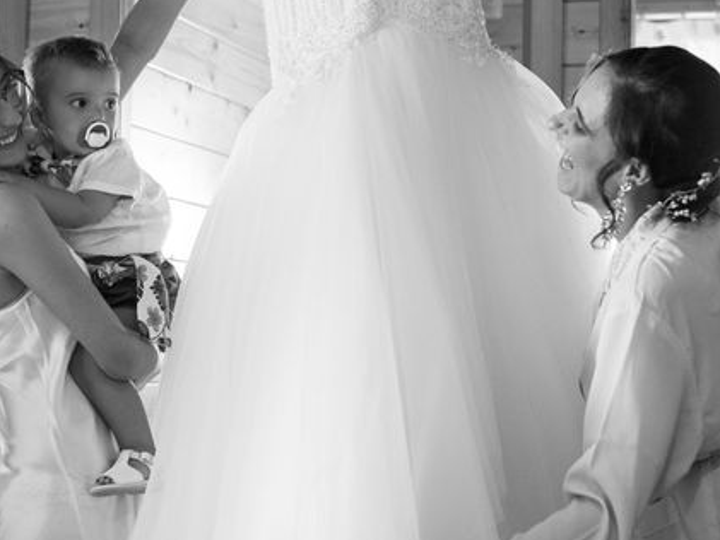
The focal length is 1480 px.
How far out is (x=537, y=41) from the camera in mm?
3388

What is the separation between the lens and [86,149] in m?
2.33

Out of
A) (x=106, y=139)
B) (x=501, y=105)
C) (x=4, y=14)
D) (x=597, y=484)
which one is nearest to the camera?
(x=597, y=484)

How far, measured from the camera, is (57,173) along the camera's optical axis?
91.3 inches

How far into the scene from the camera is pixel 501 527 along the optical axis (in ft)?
5.35

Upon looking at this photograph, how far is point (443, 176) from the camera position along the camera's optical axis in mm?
1792

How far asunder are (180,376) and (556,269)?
497 mm

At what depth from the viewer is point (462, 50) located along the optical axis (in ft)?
6.25

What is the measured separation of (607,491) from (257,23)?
120 inches

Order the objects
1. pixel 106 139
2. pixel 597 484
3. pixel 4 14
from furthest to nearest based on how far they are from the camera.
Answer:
pixel 4 14, pixel 106 139, pixel 597 484

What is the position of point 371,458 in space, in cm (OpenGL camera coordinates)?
(1, -20, -155)

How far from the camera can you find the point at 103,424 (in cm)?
208

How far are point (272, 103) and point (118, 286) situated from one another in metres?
0.52

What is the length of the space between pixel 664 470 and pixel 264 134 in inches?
24.6

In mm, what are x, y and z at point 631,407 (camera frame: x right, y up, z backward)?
(288, -145, -1572)

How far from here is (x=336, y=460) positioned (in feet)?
5.11

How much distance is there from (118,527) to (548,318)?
670mm

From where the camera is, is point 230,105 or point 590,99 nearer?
point 590,99

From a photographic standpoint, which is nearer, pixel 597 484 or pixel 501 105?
pixel 597 484

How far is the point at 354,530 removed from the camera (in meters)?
1.51

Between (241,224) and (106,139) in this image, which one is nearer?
(241,224)

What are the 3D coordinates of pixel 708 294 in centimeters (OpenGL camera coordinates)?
(39, -3, -166)

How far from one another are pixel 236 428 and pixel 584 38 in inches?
77.6
